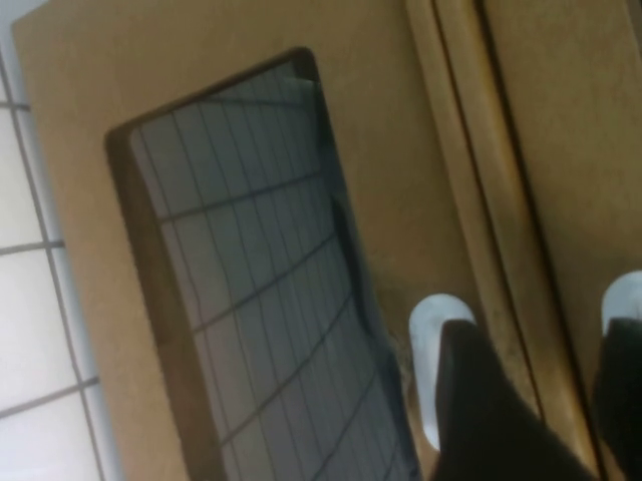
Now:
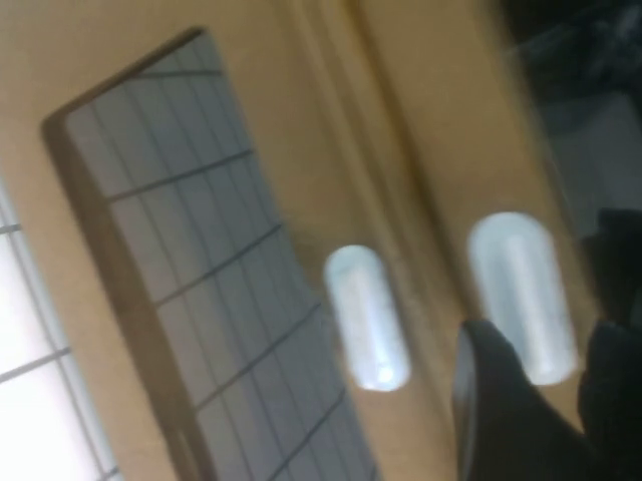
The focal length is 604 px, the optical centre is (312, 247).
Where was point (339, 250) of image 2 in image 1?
[428, 298]
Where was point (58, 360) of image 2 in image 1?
[82, 392]
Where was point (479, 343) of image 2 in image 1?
on the gripper
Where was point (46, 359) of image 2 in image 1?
[69, 390]
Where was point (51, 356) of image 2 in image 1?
[75, 387]
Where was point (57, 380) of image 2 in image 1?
[78, 414]
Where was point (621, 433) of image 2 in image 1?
on the gripper
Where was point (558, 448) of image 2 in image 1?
on the gripper
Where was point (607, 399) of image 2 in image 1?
on the gripper
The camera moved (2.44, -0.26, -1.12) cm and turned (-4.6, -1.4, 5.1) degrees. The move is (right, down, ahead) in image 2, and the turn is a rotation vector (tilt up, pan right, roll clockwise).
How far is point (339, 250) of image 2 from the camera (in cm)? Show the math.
Same point in image 1: (428, 298)
Lens distortion: small
Corrected for the turn = (428, 298) rotated by (4.6, 1.4, -5.1) degrees = (445, 238)
Disparity in x = 445 - 339 = 106 px
Pixels from centre = 445 - 312 = 133 px
Depth = (focal length · move right - pixels from centre · move ahead) / disparity = (604 · 2.44 - 133 · (-1.12)) / 106 = (1473.76 - (-148.96)) / 106 = 1622.72 / 106 = 15.3 cm
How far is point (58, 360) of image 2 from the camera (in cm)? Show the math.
Same point in image 1: (82, 392)
Lens distortion: small
Corrected for the turn = (82, 392) rotated by (4.6, 1.4, -5.1) degrees = (114, 359)
Disparity in x = 114 - 58 = 56 px
Pixels from centre = 114 - 312 = -198 px
Depth = (focal length · move right - pixels from centre · move ahead) / disparity = (604 · 2.44 - (-198) · (-1.12)) / 56 = (1473.76 - 221.76) / 56 = 1252 / 56 = 22.4 cm
